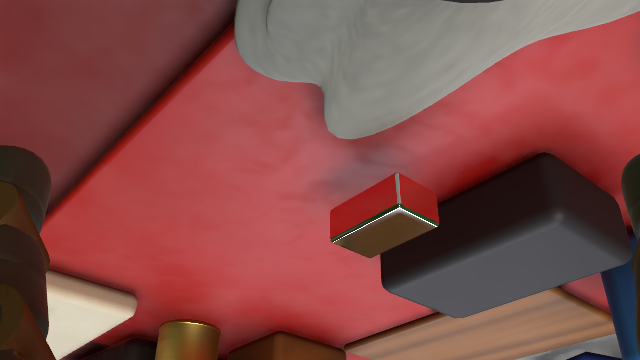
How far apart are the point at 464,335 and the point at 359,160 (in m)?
0.279

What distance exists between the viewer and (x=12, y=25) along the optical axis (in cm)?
27.9

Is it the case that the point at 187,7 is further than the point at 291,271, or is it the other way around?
the point at 291,271

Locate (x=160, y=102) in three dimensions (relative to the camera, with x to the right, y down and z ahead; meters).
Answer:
(-0.080, -0.039, 0.306)

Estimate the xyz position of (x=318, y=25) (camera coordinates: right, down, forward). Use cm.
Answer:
(-0.1, -6.1, 24.1)

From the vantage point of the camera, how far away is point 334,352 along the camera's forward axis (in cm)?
59.6

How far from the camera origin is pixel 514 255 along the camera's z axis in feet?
1.105

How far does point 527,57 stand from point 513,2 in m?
0.050

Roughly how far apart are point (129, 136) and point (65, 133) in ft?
0.147

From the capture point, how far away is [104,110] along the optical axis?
328mm

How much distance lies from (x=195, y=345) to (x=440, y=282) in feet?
0.875

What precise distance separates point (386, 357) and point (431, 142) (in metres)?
0.343

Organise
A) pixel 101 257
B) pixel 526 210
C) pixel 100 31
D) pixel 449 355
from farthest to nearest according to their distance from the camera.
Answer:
pixel 449 355, pixel 101 257, pixel 526 210, pixel 100 31

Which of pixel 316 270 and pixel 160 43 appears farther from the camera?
pixel 316 270

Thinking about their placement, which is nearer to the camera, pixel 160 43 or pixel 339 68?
pixel 339 68

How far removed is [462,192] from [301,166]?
97 millimetres

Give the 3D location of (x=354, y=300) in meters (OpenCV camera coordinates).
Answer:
(0.029, 0.101, 0.509)

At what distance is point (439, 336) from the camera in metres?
0.554

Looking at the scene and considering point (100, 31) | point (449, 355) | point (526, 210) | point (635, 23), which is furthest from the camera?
point (449, 355)

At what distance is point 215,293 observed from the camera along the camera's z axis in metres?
0.502

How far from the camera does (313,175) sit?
355 millimetres

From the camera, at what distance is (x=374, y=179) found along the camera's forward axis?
0.357 metres

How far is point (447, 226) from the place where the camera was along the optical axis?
0.357 meters
